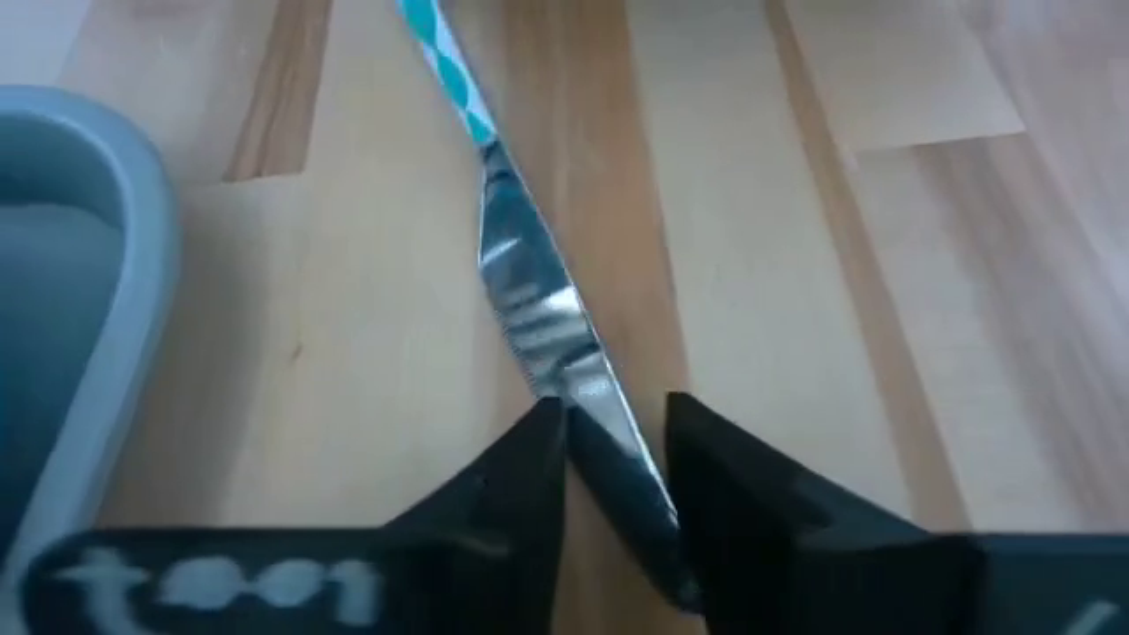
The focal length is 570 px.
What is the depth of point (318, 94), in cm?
14.9
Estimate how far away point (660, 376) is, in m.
0.10
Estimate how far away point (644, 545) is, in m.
0.09
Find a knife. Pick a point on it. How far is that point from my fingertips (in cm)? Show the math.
Where the fingertips would meet: pixel (621, 423), depth ≈ 11.0 cm
Knife: pixel (554, 343), depth ≈ 10.3 cm
Ahead = object depth - fingertip depth = 10.3 - 11.0 = -0.7 cm
Right of the fingertips ≈ -1.3 cm
Down from the fingertips ≈ -1.6 cm
Straight-line distance = √(ahead² + right² + down²) = √((-0.7)² + (-1.3)² + (-1.6)²) = 2.2 cm
